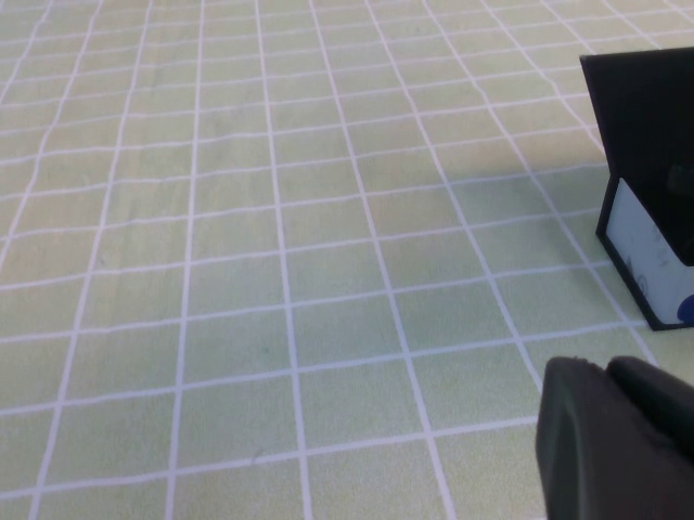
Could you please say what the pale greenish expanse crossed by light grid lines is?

A tiled surface

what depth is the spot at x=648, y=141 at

0.284 meters

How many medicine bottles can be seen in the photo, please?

None

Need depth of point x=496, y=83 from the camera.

0.448 meters

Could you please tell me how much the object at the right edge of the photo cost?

I'm sorry, but the photo can't show what it cost.

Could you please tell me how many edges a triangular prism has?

Nine edges

